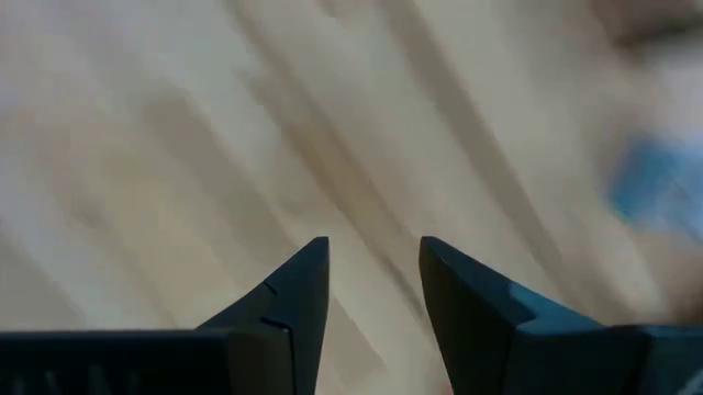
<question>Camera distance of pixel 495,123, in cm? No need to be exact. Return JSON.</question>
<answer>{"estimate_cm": 23}</answer>
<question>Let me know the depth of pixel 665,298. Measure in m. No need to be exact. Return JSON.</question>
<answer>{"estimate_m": 0.27}</answer>
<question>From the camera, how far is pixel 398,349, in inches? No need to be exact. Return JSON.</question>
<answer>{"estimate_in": 10}</answer>
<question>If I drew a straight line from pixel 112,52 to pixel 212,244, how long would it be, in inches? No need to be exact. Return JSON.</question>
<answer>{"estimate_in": 5}</answer>
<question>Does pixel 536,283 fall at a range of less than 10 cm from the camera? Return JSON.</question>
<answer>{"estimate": false}</answer>
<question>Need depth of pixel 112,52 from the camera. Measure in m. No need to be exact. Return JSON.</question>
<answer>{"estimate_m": 0.19}</answer>
